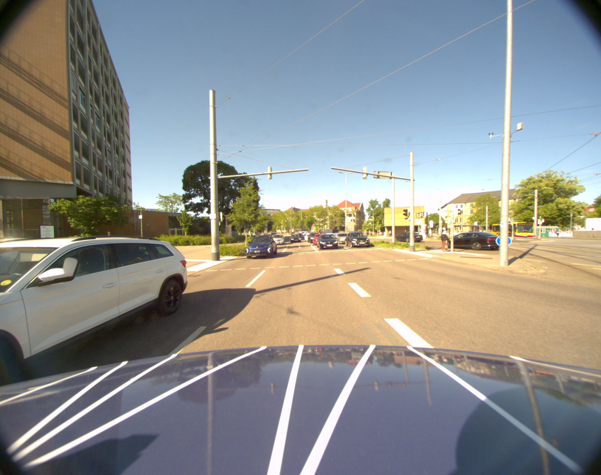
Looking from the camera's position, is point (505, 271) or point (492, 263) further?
point (492, 263)

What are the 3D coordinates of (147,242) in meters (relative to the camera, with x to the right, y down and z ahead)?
(-19.57, 0.31, 26.71)

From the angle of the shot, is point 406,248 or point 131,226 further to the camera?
point 131,226

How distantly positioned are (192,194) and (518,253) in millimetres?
62088

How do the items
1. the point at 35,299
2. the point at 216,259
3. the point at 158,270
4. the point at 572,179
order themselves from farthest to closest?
1. the point at 572,179
2. the point at 216,259
3. the point at 158,270
4. the point at 35,299

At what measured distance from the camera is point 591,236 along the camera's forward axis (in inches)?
1443

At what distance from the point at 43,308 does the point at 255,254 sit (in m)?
11.7

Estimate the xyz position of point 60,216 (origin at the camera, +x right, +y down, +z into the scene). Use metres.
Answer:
(-30.79, -3.00, 26.94)

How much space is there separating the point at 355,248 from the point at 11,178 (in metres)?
36.7

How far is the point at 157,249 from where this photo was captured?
4551mm

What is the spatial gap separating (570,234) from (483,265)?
58.1 meters

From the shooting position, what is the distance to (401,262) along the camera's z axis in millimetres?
11413

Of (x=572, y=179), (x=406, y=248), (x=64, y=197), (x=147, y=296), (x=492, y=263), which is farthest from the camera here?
(x=572, y=179)

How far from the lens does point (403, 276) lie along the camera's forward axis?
26.2 ft

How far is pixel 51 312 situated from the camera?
94.6 inches

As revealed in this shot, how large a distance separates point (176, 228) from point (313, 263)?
31442mm

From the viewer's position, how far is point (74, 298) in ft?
8.68

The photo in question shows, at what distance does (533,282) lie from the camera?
6465mm

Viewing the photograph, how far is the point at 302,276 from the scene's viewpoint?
871cm

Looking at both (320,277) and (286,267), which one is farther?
(286,267)

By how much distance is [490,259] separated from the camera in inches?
435

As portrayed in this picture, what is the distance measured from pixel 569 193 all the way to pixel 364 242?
93557 mm

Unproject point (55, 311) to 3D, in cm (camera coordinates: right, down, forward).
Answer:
(-285, 83, 245)
